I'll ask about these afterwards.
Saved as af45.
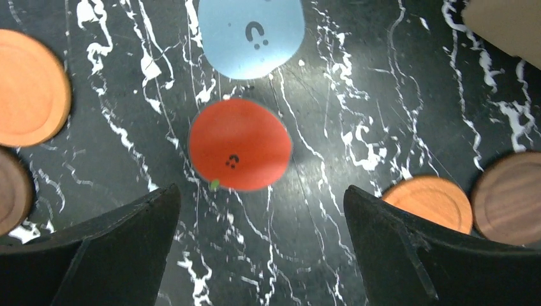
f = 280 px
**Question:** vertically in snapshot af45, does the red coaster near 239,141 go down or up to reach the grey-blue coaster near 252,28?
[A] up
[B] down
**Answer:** A

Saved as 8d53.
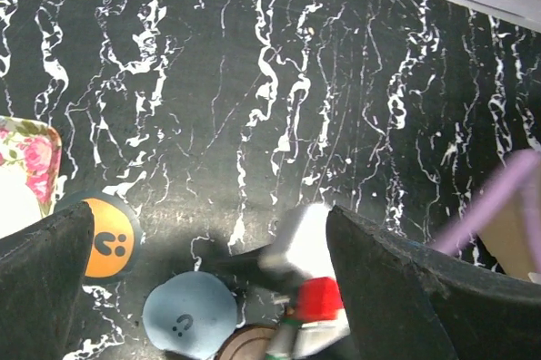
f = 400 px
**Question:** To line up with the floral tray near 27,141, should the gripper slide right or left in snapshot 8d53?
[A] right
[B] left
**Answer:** B

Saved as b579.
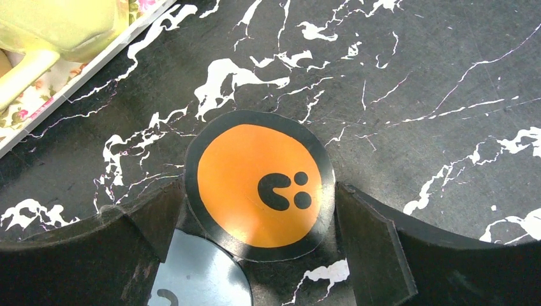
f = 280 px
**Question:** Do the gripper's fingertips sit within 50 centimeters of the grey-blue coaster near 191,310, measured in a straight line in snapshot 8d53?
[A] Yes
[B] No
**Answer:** A

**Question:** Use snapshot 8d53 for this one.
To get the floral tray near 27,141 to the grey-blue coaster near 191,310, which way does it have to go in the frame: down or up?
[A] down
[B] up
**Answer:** A

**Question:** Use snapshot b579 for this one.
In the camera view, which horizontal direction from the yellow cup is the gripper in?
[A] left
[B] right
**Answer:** B

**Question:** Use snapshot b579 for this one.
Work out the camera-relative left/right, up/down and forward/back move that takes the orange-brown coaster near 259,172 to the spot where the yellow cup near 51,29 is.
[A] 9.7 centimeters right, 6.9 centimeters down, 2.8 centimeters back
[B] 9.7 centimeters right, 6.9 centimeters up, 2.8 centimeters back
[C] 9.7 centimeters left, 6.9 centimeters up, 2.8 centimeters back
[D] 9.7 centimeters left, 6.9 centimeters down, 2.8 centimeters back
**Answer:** C

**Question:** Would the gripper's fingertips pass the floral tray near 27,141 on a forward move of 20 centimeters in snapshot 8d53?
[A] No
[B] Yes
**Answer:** B

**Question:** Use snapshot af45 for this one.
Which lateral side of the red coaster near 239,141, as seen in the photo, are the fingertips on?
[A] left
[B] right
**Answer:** B

